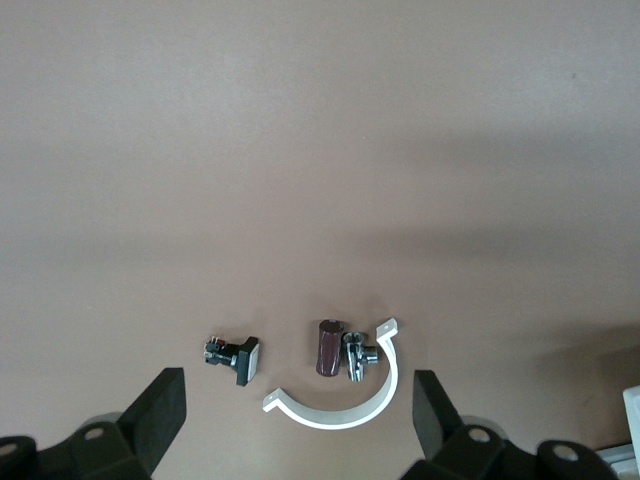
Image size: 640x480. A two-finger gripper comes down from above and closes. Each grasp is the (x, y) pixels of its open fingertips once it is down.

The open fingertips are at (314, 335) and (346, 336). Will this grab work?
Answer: Yes

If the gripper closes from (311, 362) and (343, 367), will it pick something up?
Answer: Yes

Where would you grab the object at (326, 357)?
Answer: [[309, 343], [349, 345]]

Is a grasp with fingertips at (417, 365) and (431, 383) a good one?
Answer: No

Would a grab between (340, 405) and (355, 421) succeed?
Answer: Yes

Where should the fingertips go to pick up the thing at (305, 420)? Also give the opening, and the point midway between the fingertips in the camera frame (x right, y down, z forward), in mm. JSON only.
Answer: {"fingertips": [[372, 375], [396, 402]], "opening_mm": 51, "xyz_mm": [76, 180, 481]}

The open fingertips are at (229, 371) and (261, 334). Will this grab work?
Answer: Yes

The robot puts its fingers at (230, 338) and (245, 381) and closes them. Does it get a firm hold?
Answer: Yes

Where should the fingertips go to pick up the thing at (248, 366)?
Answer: [[225, 333], [255, 382]]

